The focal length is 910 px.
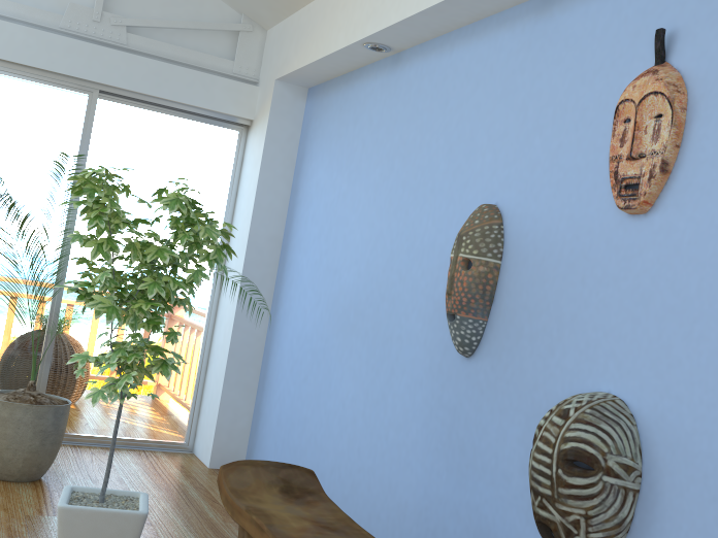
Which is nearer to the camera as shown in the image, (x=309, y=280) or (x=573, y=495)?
(x=573, y=495)

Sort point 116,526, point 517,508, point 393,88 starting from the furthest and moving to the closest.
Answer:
point 393,88, point 116,526, point 517,508

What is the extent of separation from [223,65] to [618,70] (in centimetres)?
325

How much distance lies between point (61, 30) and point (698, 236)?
12.9ft

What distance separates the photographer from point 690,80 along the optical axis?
7.66ft

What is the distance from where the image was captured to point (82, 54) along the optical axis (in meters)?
5.07

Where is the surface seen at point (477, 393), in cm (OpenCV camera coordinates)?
(40, 42, 306)

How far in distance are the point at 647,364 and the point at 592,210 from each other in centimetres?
53

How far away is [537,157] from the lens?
2946mm

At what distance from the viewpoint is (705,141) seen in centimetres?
225

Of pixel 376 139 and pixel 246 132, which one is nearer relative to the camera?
pixel 376 139

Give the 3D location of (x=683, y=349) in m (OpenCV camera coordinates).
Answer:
(0.80, 0.20, 2.21)

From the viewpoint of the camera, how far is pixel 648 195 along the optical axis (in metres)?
2.37

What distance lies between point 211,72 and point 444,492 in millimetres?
3215

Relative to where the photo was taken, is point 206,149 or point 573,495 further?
point 206,149

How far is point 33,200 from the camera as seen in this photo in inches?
200

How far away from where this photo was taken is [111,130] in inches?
208

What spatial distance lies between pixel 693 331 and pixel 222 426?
3.44 metres

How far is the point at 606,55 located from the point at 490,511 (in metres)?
1.46

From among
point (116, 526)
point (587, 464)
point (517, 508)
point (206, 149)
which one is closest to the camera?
point (587, 464)

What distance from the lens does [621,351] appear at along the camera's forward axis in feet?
7.93

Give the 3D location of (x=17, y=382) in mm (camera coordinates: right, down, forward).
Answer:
(-1845, 617, 5085)

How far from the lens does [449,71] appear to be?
364cm
